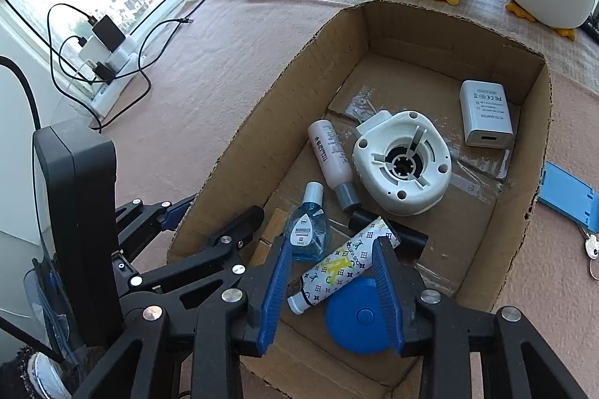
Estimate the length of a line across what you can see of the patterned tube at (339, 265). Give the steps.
True size ≈ 2.1 cm
Endpoints: (330, 253), (351, 281)
Size in pixels = √((351 - 330)² + (281 - 253)²) = 35 px
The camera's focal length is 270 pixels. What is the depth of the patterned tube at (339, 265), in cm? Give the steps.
Depth = focal length · true size / size in pixels = 270 · 2.1 / 35 = 16.2 cm
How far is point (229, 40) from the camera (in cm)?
31.7
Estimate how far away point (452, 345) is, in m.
0.06
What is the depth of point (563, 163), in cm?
16.8
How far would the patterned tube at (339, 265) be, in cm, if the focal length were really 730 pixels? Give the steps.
Depth = focal length · true size / size in pixels = 730 · 2.1 / 35 = 43.8 cm
